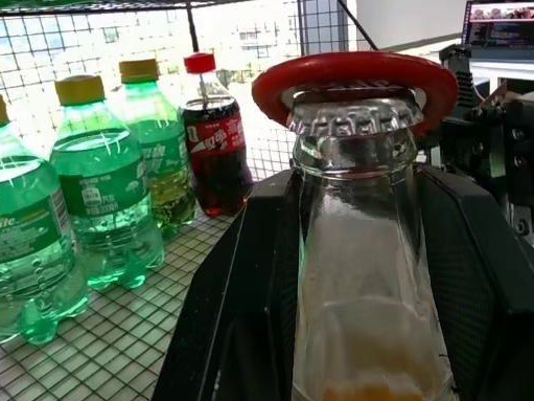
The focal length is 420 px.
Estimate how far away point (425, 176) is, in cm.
9.2
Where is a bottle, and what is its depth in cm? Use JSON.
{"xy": [97, 162], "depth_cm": 29.1}
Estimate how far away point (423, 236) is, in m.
0.10
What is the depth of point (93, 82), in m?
0.28
